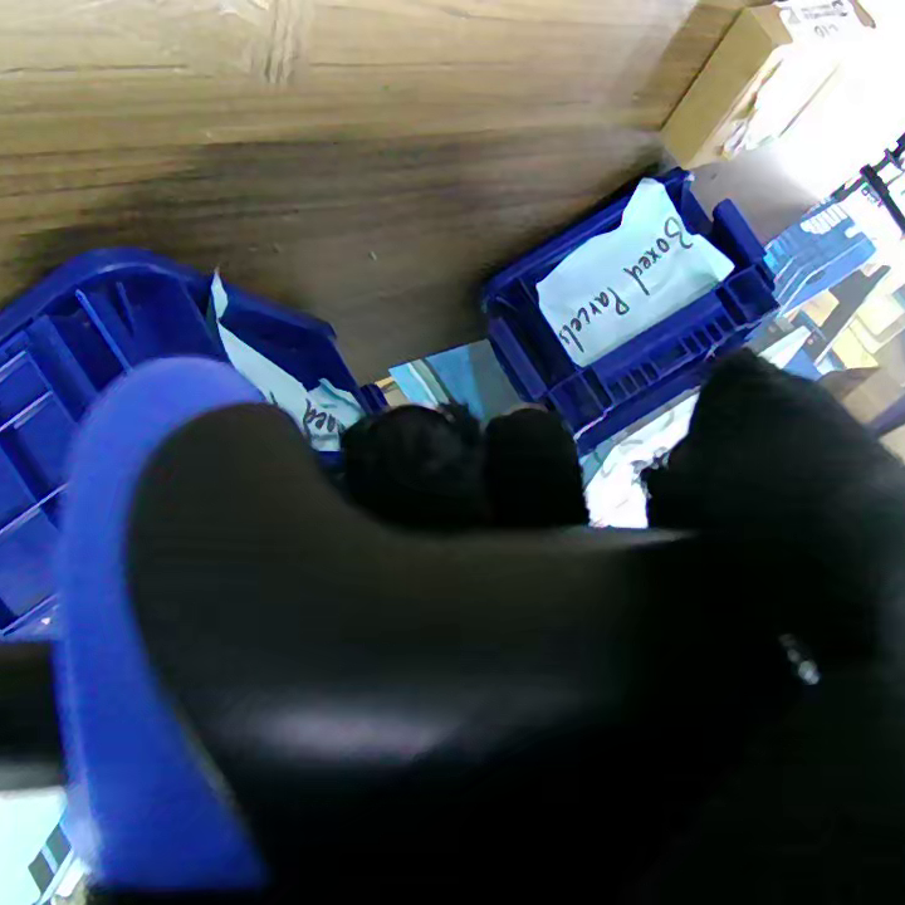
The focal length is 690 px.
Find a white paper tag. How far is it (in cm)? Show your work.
Position in the image: (647, 265)
Endpoints: (558, 340), (684, 228)
Size in pixels = sqrt((684 - 558)^2 + (340 - 228)^2) = 169 px
True size ≈ 12.2 cm
Distance from the camera = focal length * true size / size in pixels = 690 * 12.2 / 169 = 49.8 cm
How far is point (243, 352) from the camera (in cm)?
33.2
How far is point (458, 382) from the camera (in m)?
0.74
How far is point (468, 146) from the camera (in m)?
0.37
